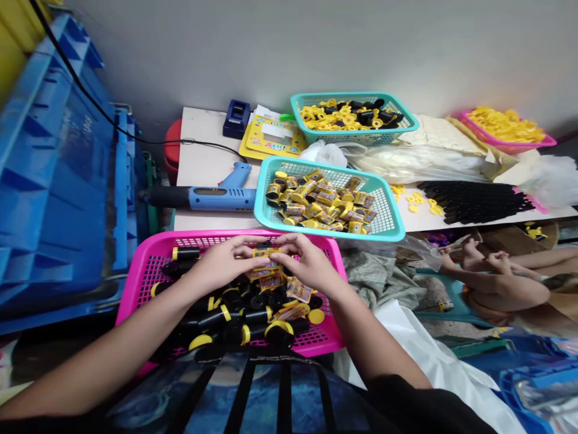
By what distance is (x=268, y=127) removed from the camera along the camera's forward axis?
590 mm

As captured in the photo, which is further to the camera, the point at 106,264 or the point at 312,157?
the point at 312,157

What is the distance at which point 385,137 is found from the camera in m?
0.591

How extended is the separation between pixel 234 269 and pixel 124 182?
1.294 ft

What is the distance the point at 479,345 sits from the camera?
0.723 m

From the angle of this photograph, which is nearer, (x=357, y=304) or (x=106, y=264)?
(x=357, y=304)

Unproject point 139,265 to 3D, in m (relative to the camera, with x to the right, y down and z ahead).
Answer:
(-0.236, 0.101, 0.294)

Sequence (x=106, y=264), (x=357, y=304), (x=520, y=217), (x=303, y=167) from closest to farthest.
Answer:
1. (x=357, y=304)
2. (x=106, y=264)
3. (x=303, y=167)
4. (x=520, y=217)

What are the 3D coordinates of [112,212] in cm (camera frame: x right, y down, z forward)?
(-35.9, -1.2, 38.1)

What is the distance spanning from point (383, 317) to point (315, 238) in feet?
1.424

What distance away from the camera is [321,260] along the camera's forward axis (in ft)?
0.870

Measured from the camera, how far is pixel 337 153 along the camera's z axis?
544 millimetres

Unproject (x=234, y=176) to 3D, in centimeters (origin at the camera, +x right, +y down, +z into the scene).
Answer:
(-13.4, -13.1, 46.6)

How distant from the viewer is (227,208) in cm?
41.0

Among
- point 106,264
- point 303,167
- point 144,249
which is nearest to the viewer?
point 144,249

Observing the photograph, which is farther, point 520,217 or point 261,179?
point 520,217

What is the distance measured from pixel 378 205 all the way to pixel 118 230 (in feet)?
1.986

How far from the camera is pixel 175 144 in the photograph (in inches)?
20.65

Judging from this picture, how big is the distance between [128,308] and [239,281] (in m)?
0.172

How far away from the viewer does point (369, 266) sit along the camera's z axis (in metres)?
0.647

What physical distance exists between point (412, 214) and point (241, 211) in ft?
1.824

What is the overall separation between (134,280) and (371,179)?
23.52 inches

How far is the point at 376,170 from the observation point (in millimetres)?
615
